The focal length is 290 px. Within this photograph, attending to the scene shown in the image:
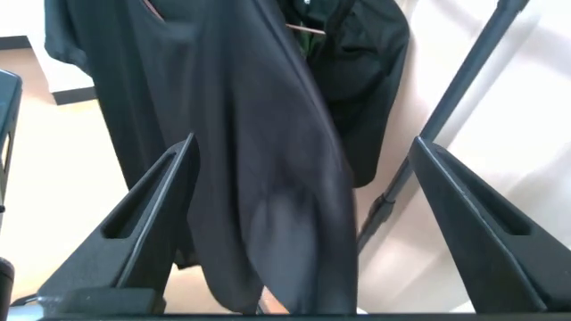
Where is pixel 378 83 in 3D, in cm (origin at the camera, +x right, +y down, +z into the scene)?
(19.9, -16.4, 60.8)

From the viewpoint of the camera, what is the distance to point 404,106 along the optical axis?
0.666 meters

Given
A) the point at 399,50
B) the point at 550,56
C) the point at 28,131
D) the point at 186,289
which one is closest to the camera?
the point at 550,56

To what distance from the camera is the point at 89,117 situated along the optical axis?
1.542m

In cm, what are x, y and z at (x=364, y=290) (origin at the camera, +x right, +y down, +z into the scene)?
(28.2, 45.5, 101.1)

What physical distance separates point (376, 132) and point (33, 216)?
132.8 cm

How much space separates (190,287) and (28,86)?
1543 mm

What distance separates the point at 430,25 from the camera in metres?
0.553

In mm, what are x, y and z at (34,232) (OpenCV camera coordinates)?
(-956, 272, 1085)

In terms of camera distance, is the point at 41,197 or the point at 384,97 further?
the point at 41,197

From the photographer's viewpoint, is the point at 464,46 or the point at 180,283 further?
the point at 180,283

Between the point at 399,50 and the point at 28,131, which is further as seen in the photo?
the point at 28,131

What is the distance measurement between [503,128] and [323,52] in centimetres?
35.7

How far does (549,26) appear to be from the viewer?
40.3 cm

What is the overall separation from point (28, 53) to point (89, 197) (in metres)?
1.353

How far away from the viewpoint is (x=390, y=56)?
55.7 cm

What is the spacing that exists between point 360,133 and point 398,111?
0.395 feet

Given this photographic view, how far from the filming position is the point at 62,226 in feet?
3.658

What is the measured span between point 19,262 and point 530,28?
5.022 feet

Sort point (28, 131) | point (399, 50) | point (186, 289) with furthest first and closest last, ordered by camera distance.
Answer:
point (28, 131), point (186, 289), point (399, 50)

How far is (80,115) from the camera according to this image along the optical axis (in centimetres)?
154.1

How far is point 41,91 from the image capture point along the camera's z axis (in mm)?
1626

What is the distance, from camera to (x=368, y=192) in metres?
0.849
